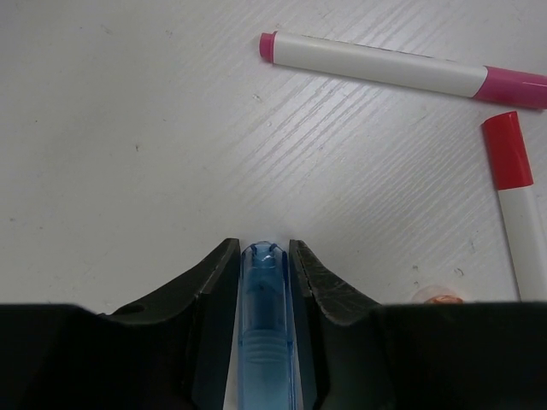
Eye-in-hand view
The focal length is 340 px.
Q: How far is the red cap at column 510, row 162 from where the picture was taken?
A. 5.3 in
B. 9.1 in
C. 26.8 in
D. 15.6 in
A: A.
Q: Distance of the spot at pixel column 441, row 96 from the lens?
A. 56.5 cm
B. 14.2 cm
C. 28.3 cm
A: B.
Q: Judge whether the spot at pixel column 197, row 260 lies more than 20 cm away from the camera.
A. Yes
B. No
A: B.
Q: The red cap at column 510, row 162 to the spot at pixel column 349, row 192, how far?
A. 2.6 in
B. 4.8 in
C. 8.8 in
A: A.
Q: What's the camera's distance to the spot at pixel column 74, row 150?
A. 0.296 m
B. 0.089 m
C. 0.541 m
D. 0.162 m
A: D.
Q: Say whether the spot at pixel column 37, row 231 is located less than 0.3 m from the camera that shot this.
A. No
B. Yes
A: B.
